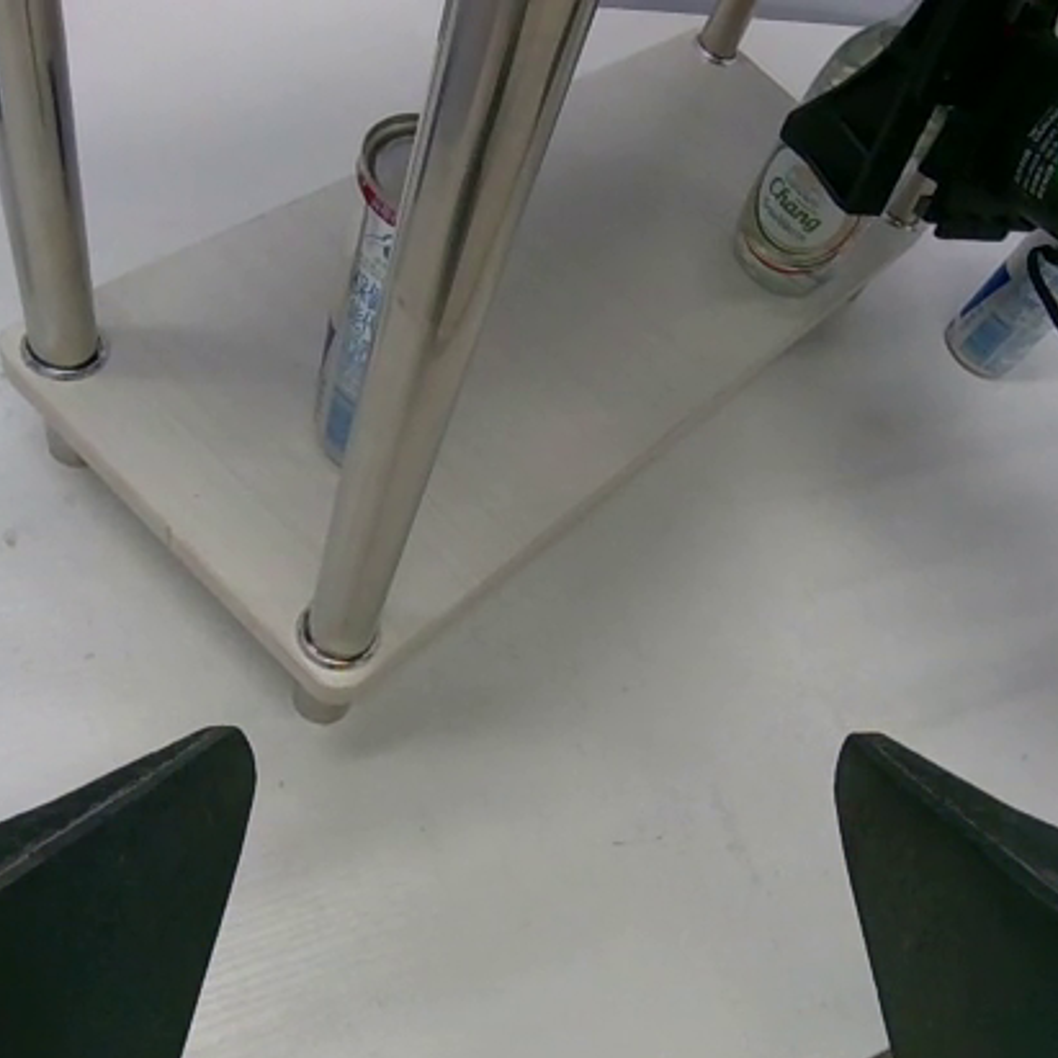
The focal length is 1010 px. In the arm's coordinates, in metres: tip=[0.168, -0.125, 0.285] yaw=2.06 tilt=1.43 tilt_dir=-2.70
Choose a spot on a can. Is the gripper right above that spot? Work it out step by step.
Can: at (389, 142)
Going straight down, the gripper lands at: (326, 1033)
Offset right in the picture ≈ -0.035 m, after correcting for the viewing angle (in raw pixels, the point is right of the landing spot)
Offset up in the picture ≈ 0.225 m
Picture right, in the arm's axes = (cos(yaw), sin(yaw)) = (cos(2.06), sin(2.06)) = (-0.470, 0.883)
Picture up, in the arm's axes = (-sin(yaw), cos(yaw)) = (-0.883, -0.470)
Move = offset right × picture right + offset up × picture up = -0.035 × (-0.470, 0.883) + 0.225 × (-0.883, -0.470) = (-0.182, -0.137) m
Target = tip + move = (0.168, -0.125) + (-0.182, -0.137) = (-0.014, -0.262) m
Length of the move = √((-0.182)² + (-0.137)²) = 0.228 m
Lined up (within 0.02 m)? 0.228 ≥ 0.02, so no
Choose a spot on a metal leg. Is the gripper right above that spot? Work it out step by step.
Metal leg: at (16, 37)
Going straight down, the gripper lands at: (326, 1033)
Offset right in the picture ≈ -0.136 m
Offset up in the picture ≈ 0.213 m
Picture right, in the arm's axes = (cos(yaw), sin(yaw)) = (cos(2.06), sin(2.06)) = (-0.470, 0.883)
Picture up, in the arm's axes = (-sin(yaw), cos(yaw)) = (-0.883, -0.470)
Move = offset right × picture right + offset up × picture up = -0.136 × (-0.470, 0.883) + 0.213 × (-0.883, -0.470) = (-0.124, -0.220) m
Target = tip + move = (0.168, -0.125) + (-0.124, -0.220) = (0.044, -0.345) m
Length of the move = √((-0.124)² + (-0.220)²) = 0.253 m
Lined up (within 0.02 m)? 0.253 ≥ 0.02, so no
